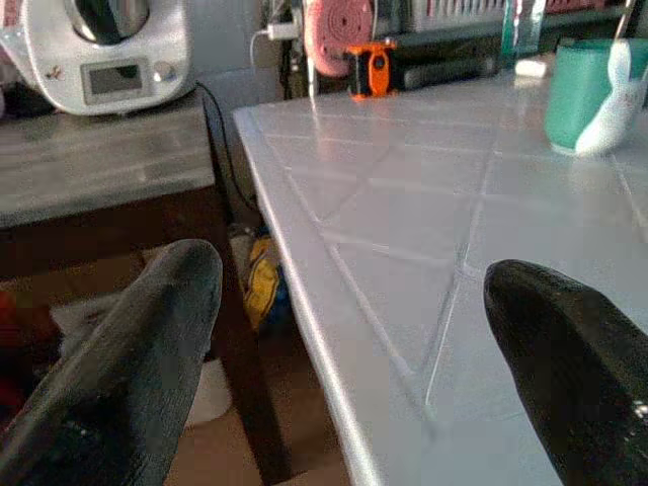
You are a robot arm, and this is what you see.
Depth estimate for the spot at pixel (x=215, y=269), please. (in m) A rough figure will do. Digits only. 0.10
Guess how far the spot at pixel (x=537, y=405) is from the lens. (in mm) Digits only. 80
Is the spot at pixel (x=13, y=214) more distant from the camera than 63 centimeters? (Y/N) N.
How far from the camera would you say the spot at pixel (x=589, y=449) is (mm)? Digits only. 65
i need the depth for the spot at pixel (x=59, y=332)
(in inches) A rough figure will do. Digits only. 40
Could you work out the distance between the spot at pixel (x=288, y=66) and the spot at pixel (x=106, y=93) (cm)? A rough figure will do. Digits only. 38
